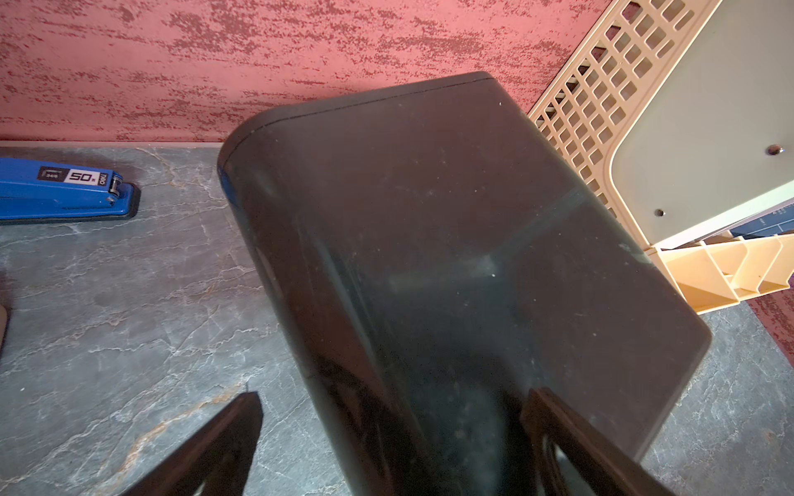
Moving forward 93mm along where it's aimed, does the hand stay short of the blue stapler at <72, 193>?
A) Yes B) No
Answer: A
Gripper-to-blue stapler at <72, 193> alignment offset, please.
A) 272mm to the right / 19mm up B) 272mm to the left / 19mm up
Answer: B
